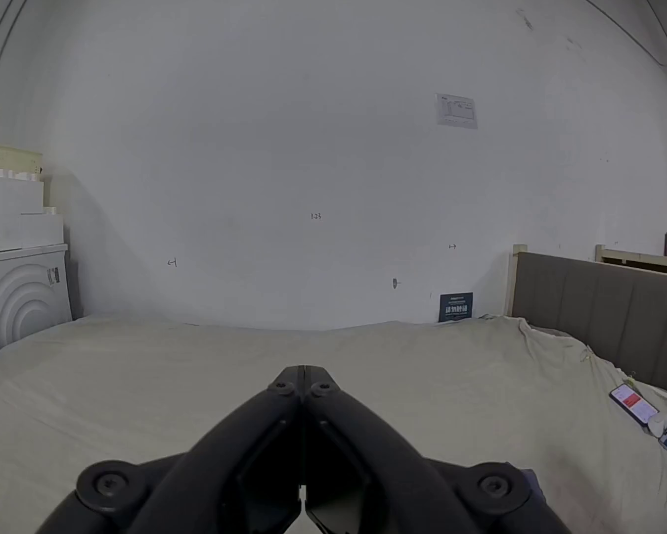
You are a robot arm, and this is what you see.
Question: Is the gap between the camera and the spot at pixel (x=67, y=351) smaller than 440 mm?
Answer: No

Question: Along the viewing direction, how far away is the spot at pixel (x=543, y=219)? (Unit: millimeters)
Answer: The spot at pixel (x=543, y=219) sits about 1217 mm away.

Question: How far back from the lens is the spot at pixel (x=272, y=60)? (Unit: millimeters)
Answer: The depth is 1011 mm.

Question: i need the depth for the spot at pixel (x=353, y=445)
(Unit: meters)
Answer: Around 0.066 m.

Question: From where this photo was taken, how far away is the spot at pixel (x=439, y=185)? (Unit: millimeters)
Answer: The camera is 1157 mm from the spot at pixel (x=439, y=185).

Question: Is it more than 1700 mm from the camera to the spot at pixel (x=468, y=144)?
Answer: No

